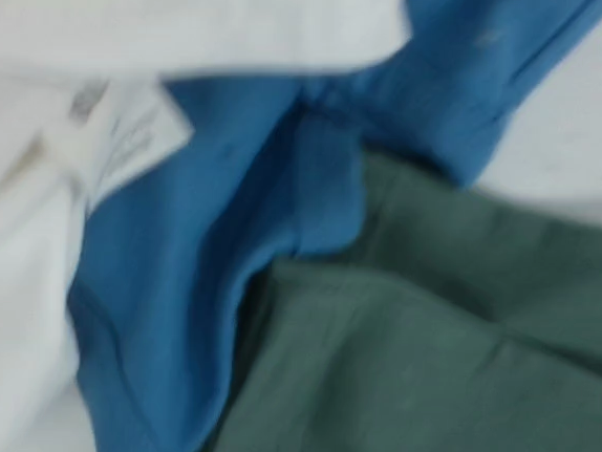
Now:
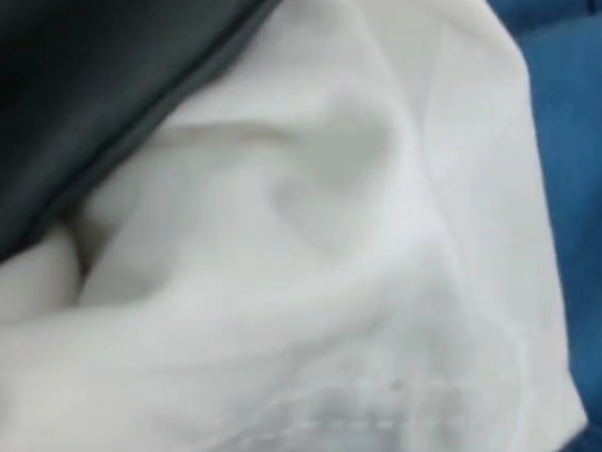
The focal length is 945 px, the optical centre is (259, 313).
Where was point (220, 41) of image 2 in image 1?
out of view
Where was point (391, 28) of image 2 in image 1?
out of view
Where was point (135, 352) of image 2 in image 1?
out of view
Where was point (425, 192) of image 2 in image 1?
out of view
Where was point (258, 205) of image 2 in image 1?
out of view
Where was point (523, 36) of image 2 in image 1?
out of view
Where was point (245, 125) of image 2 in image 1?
out of view
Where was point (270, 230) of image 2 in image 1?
out of view
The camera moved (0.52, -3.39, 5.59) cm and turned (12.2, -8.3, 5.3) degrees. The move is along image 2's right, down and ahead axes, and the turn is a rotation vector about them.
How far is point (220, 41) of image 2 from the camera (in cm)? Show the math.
Match in image 1: out of view, so can't triangulate
Depth: about 10.4 cm
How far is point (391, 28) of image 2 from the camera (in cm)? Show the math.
Match in image 1: out of view, so can't triangulate
Depth: about 11.9 cm
